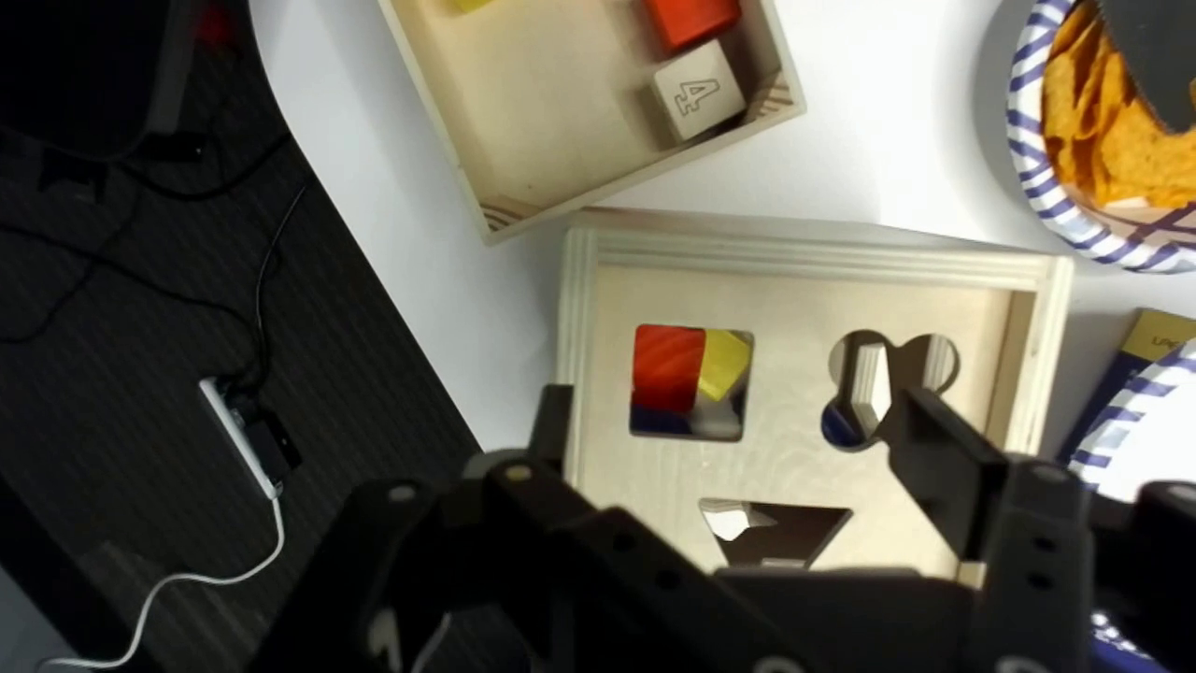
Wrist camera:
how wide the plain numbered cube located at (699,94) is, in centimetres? Approximately 3.0 cm.
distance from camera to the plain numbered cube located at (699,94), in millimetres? Approximately 280 mm.
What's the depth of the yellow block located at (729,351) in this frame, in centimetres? Approximately 21.4 cm.
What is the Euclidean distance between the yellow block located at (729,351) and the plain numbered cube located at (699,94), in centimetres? Approximately 12.3 cm.
